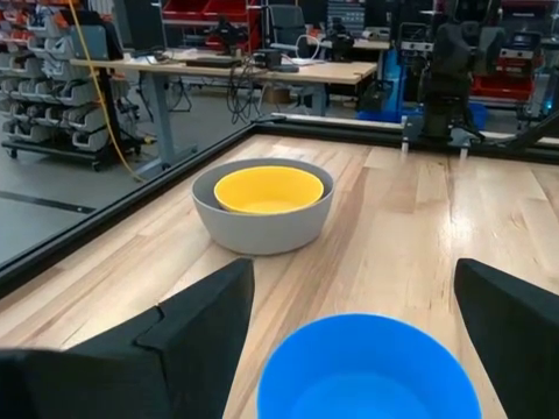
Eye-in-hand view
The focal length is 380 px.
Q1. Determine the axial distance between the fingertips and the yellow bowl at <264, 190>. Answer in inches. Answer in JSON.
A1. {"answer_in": 14.0}

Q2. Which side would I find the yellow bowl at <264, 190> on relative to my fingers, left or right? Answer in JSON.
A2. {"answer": "left"}

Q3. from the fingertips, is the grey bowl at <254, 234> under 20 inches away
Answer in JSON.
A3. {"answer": true}

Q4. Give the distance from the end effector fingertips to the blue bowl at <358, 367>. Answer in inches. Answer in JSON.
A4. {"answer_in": 7.1}

